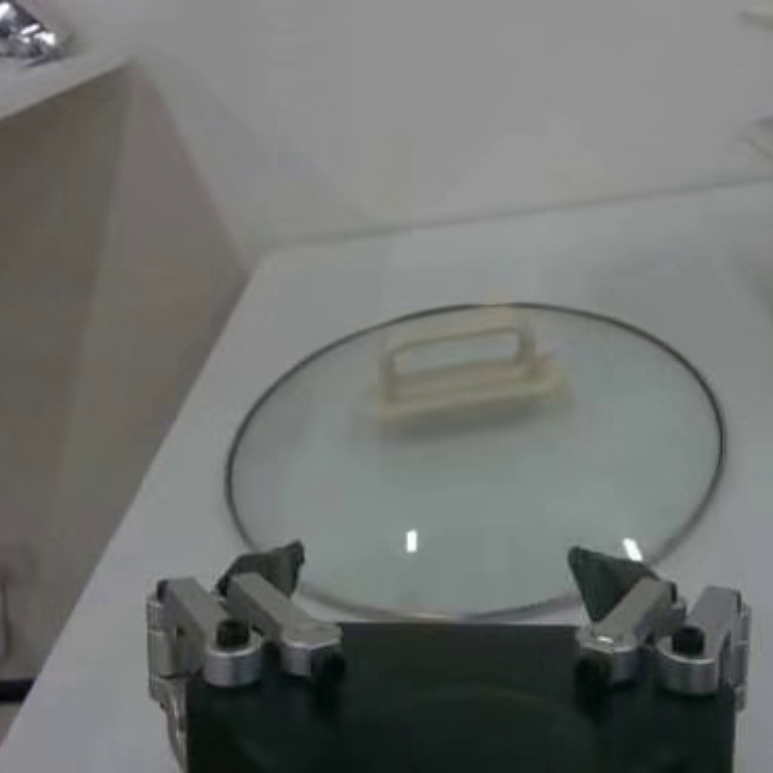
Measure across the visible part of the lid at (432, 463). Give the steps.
Physical size ≈ 27.0 cm
Edge pixels: (228, 472), (724, 452)
Apparent size = √((724 − 228)² + (472 − 452)²) = 496 px
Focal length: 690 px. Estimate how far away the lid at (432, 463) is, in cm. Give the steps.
Depth = focal length × physical size ÷ apparent size = 690 × 27.0 ÷ 496 = 37.6 cm
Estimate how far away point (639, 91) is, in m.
0.59
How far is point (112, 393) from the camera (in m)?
0.79
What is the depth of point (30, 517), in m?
0.91
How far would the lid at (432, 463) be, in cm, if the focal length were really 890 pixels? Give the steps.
Depth = focal length × physical size ÷ apparent size = 890 × 27.0 ÷ 496 = 48.4 cm
